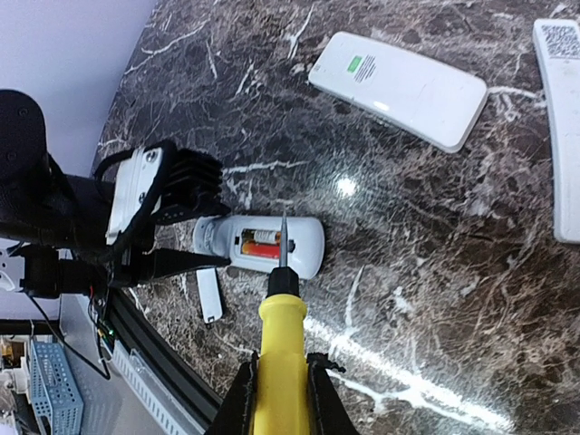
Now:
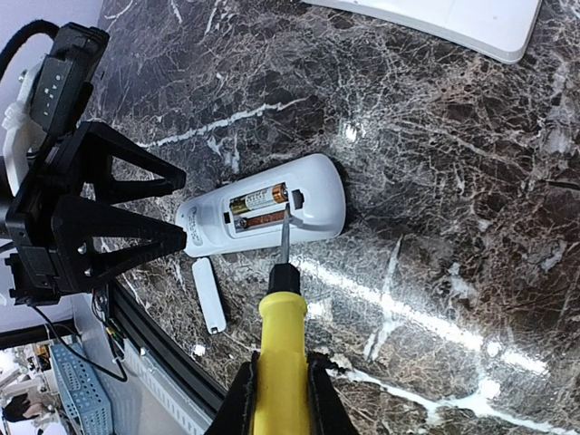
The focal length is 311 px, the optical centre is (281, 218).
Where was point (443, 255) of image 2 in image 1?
[391, 280]
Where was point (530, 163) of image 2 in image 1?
[456, 221]
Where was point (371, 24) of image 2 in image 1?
[361, 115]
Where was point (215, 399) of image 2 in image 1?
[198, 395]
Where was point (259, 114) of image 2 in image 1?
[272, 168]
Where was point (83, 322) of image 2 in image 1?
[70, 323]
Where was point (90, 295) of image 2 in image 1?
[86, 298]
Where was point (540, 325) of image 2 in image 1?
[460, 335]
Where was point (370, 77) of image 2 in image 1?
[355, 153]
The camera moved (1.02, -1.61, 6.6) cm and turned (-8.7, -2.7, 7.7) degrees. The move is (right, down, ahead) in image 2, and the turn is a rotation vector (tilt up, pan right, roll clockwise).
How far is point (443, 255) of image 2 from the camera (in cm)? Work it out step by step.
Same point in image 1: (391, 280)
Lens distortion: too large to triangulate
Estimated depth ≈ 13.2 cm
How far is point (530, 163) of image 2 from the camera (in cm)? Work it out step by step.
Same point in image 1: (456, 221)
Lens distortion: too large to triangulate
Estimated depth ≈ 10.3 cm
